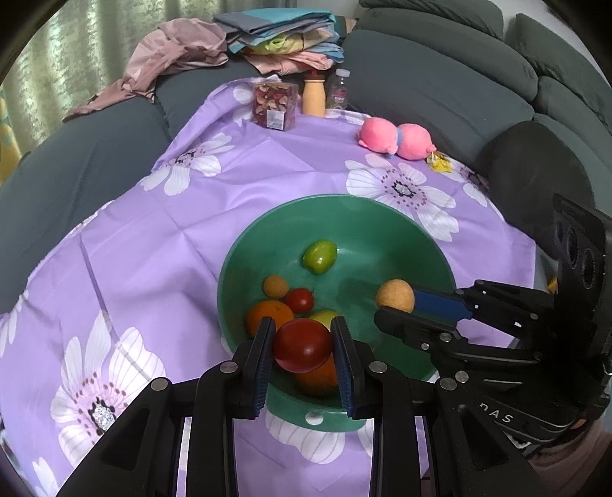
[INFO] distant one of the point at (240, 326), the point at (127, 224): point at (127, 224)
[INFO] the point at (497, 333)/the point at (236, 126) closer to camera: point at (497, 333)
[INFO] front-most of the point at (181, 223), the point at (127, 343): point at (127, 343)
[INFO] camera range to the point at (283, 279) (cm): 25
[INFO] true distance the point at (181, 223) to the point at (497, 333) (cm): 48
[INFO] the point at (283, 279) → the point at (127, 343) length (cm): 19
